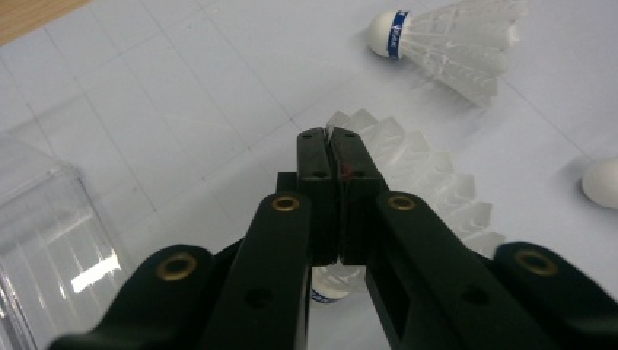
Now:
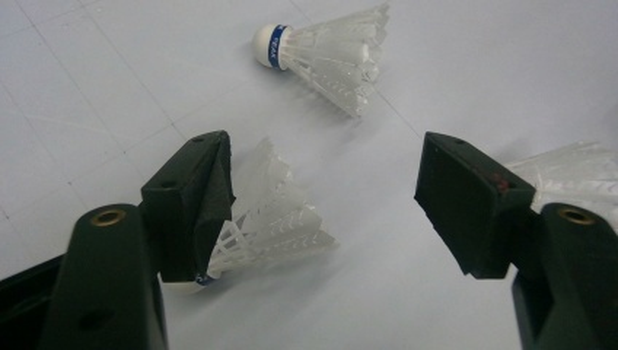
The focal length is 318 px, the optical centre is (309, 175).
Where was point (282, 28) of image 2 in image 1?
[403, 14]
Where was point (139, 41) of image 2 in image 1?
[253, 38]
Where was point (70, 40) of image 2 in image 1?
[193, 41]
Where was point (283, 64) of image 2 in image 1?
[400, 53]
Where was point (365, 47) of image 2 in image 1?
[512, 28]
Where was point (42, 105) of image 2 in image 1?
[174, 105]
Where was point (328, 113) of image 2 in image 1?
[448, 102]
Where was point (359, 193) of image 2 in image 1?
[488, 189]
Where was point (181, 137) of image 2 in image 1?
[300, 132]
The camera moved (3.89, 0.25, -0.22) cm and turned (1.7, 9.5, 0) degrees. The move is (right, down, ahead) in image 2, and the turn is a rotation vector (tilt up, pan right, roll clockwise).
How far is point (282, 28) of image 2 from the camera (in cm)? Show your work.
In image 1: (403, 14)
Lens distortion: small
Corrected for the turn = (403, 14) rotated by (-1.7, -9.5, 0) degrees = (347, 31)
Disparity in x = 347 - 282 = 65 px
Pixels from centre = 347 - 309 = 38 px
Depth = (focal length · move right - pixels from centre · move ahead) / disparity = (318 · 3.89 - 38 · (-0.22)) / 65 = (1237.02 - (-8.36)) / 65 = 1245.38 / 65 = 19.2 cm
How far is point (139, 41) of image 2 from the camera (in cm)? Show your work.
In image 1: (253, 38)
Lens distortion: small
Corrected for the turn = (253, 38) rotated by (-1.7, -9.5, 0) degrees = (198, 43)
Disparity in x = 198 - 139 = 59 px
Pixels from centre = 198 - 309 = -111 px
Depth = (focal length · move right - pixels from centre · move ahead) / disparity = (318 · 3.89 - (-111) · (-0.22)) / 59 = (1237.02 - 24.42) / 59 = 1212.6 / 59 = 20.6 cm
